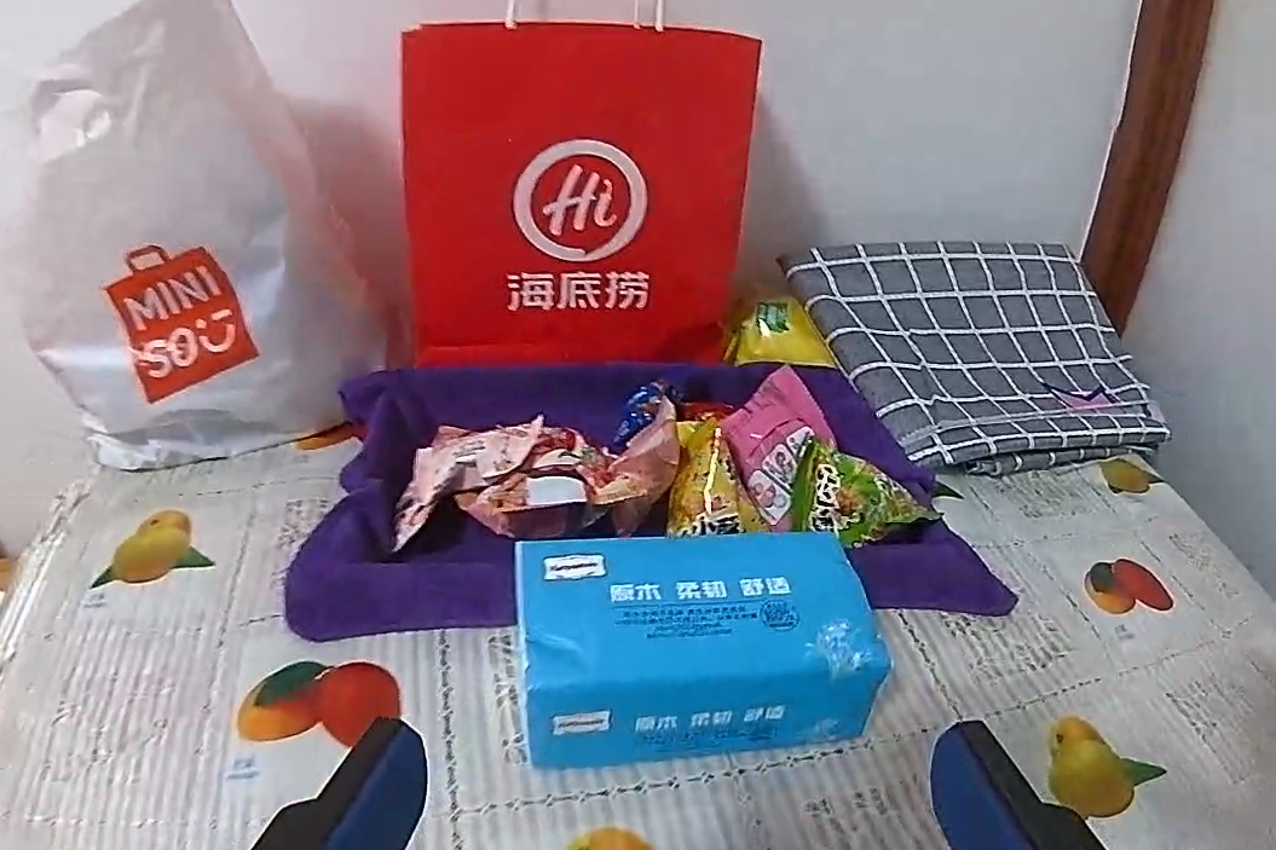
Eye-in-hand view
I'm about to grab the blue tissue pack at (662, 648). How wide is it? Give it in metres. Close to 0.097 m.
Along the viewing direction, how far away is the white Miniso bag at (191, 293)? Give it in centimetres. About 37.2 cm from the camera.
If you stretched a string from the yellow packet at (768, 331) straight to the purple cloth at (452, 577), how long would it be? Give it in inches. About 13.0 in apart.
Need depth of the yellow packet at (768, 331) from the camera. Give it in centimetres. Approximately 56.3 cm.
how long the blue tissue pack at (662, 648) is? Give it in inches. 6.0 in.
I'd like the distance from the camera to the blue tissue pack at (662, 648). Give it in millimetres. The depth is 294 mm.
